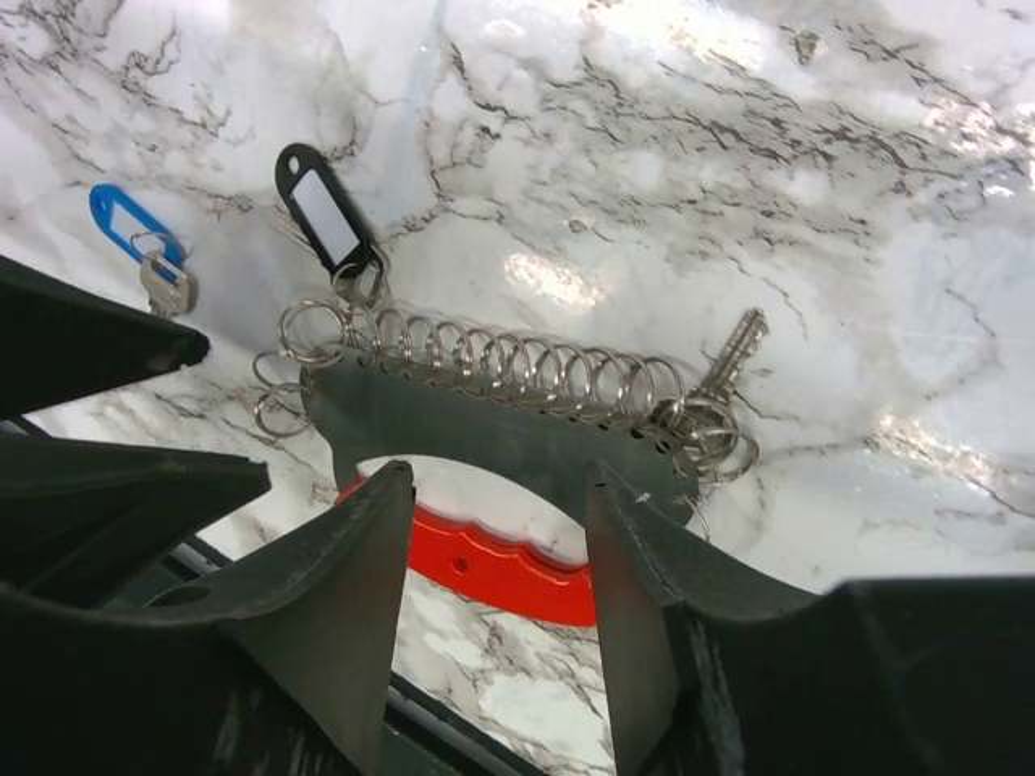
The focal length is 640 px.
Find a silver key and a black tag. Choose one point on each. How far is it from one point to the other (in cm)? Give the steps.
Silver key: pixel (170, 298), depth: about 25.6 cm
Black tag: pixel (335, 230), depth: about 21.3 cm
Offset across the image: about 8.2 cm
Depth offset = 25.6 - 21.3 = 4.3 cm
Distance = sqrt(offset across the image^2 + depth offset^2) = sqrt(8.2^2 + 4.3^2) = 9.3 cm
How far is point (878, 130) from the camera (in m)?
0.15
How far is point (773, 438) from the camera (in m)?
0.18
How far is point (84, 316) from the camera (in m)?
0.20
